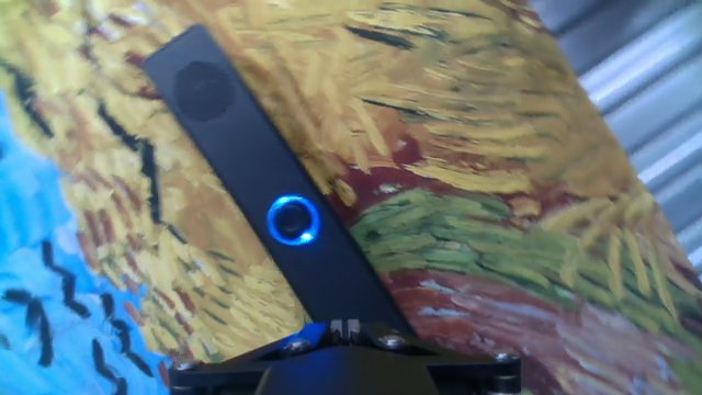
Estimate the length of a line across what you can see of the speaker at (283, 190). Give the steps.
Real span ≈ 5.4 cm
Edge pixels: (245, 216), (307, 175)
Span in the image = sqrt((307 - 245)^2 + (216 - 175)^2) = 74 px
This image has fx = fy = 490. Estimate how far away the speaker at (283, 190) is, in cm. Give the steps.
Depth = focal length * real span / span in the image = 490 * 5.4 / 74 = 35.8 cm
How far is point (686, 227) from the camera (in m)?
0.42
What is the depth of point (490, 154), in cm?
42.1
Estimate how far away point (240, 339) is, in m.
0.41
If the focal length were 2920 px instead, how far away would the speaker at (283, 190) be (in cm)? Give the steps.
Depth = focal length * real span / span in the image = 2920 * 5.4 / 74 = 213.1 cm
